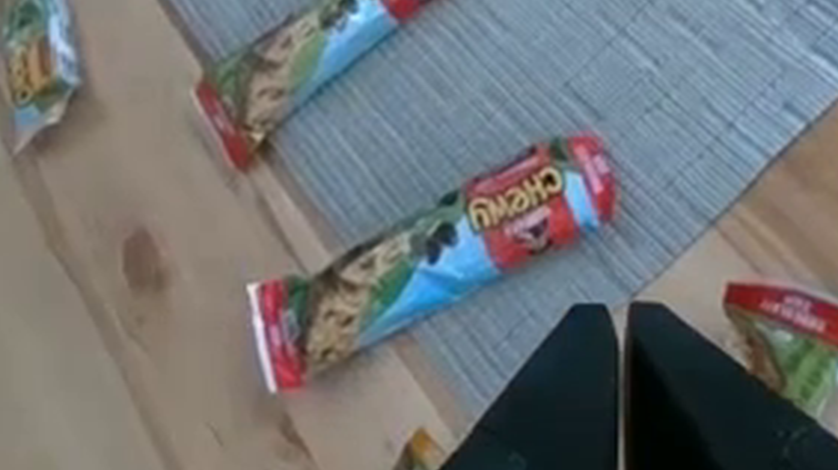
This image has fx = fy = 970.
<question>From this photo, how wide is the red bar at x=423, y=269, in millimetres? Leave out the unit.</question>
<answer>31</answer>
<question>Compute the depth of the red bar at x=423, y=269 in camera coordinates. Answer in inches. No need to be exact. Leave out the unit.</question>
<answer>12</answer>
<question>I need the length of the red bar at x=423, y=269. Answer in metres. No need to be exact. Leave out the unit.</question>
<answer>0.13</answer>
